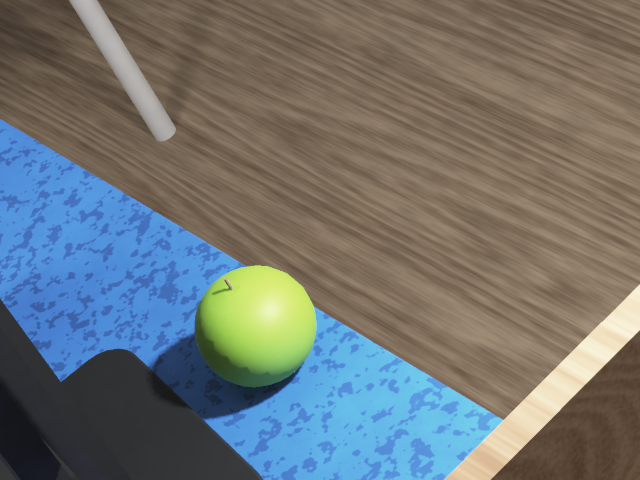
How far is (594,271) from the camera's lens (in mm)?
2484

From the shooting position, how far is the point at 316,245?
2692mm

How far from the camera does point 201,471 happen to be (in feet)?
4.986

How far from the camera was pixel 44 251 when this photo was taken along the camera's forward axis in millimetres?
1762

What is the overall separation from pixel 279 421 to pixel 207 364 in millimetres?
60

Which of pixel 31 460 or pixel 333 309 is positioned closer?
pixel 31 460

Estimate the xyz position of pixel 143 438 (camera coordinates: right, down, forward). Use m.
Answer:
(-0.114, 0.128, 1.563)

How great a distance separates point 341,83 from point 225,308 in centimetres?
137.8

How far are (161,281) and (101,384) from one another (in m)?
0.101

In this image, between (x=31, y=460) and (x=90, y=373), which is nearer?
(x=31, y=460)

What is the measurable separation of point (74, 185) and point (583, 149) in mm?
944

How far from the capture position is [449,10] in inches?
113.88

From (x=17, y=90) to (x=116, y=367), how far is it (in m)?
1.576

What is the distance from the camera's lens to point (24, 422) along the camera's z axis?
1.462 m

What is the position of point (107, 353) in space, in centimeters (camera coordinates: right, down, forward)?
(-14.4, 7.7, 163.7)

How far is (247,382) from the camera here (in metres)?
1.537

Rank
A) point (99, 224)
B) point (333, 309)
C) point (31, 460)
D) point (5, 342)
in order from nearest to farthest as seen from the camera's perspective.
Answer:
point (5, 342), point (31, 460), point (99, 224), point (333, 309)

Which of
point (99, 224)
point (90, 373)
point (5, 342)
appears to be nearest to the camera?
point (5, 342)

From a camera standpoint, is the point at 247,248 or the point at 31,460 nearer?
the point at 31,460

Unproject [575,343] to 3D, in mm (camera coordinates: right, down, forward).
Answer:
(256, 104, 2423)

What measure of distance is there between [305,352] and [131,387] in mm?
135

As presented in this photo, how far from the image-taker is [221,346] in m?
1.523

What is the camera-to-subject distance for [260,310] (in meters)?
1.517
